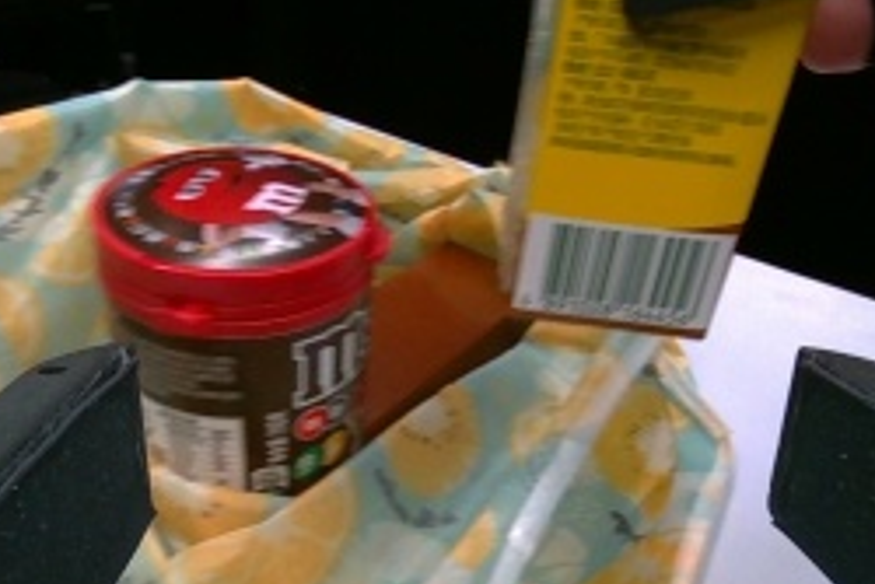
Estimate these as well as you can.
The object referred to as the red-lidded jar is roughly 8 cm long.
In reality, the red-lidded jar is 6 cm wide.
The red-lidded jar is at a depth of 16 cm.
